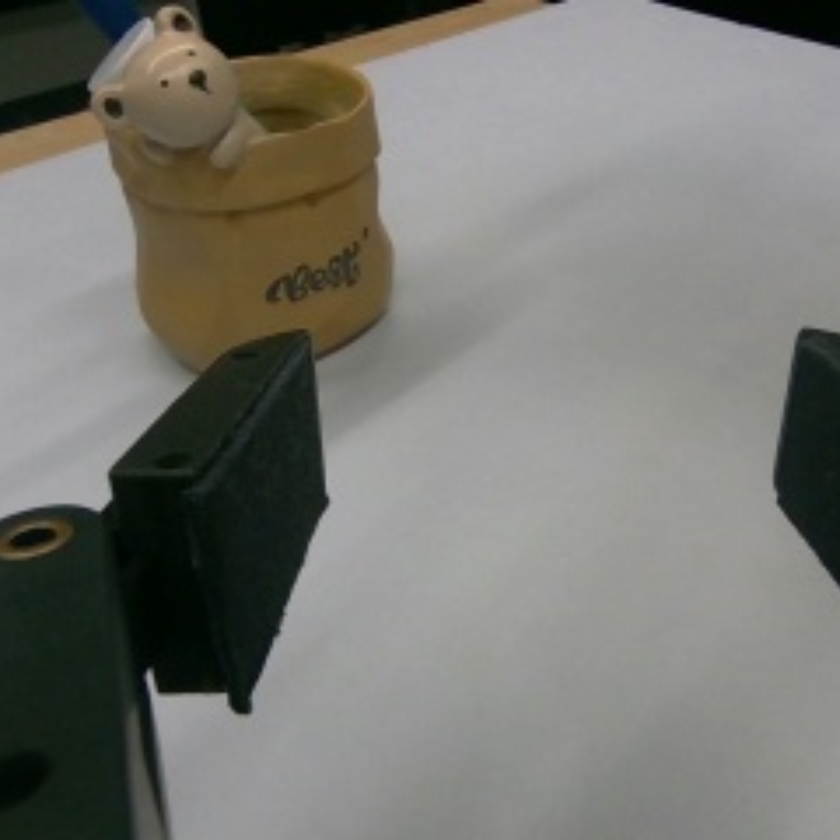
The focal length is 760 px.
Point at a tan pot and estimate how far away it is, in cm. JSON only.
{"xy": [260, 236], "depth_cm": 21.8}
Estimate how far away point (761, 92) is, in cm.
45.0
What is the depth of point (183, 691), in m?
0.081
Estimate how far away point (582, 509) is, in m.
0.212
